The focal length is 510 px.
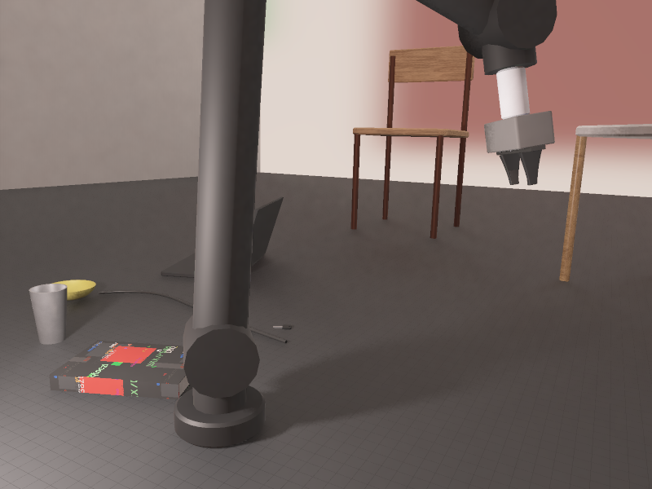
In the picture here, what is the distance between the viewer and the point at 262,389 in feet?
2.746

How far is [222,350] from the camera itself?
0.657m

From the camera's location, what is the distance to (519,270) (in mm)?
1686

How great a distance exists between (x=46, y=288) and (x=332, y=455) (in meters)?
0.686

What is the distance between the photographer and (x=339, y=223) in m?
2.536

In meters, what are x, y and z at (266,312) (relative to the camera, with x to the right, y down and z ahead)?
(-0.140, 0.160, 1.207)

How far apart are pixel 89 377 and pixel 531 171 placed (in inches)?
29.29

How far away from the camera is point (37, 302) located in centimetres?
96.7

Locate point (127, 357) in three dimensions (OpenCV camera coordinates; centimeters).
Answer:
(-33.9, 19.3, 88.0)

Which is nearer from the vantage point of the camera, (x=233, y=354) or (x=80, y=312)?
(x=233, y=354)

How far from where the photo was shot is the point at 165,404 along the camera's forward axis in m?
0.780

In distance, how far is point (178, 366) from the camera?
0.851m

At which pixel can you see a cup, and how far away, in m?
[50,311], 0.975 m

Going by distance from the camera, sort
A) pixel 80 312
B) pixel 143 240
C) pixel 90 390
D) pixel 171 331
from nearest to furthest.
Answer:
pixel 90 390
pixel 171 331
pixel 80 312
pixel 143 240

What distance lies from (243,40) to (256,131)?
0.107 meters

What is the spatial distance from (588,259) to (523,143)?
4.416 ft

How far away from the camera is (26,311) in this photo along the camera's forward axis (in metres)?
1.169

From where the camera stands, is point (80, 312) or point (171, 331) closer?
point (171, 331)

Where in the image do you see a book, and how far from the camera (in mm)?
[125,371], 828 mm
